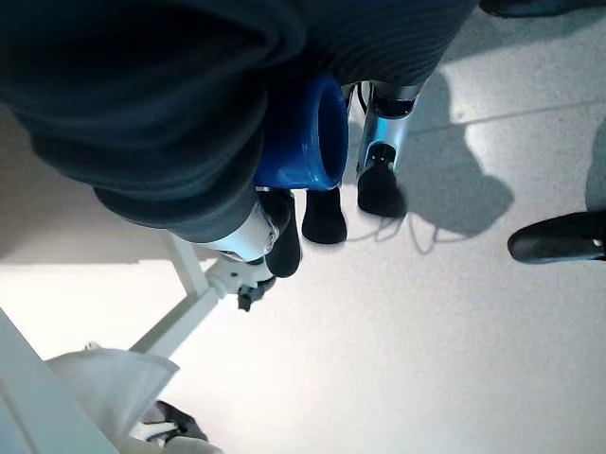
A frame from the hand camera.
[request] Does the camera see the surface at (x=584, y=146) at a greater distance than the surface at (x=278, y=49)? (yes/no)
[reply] Yes
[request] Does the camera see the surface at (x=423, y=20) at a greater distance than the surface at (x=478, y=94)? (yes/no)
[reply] No
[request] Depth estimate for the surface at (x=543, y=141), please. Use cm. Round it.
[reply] 44 cm
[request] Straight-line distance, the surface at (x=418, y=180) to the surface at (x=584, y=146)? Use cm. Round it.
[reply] 22 cm
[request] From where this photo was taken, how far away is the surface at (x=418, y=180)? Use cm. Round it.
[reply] 52 cm
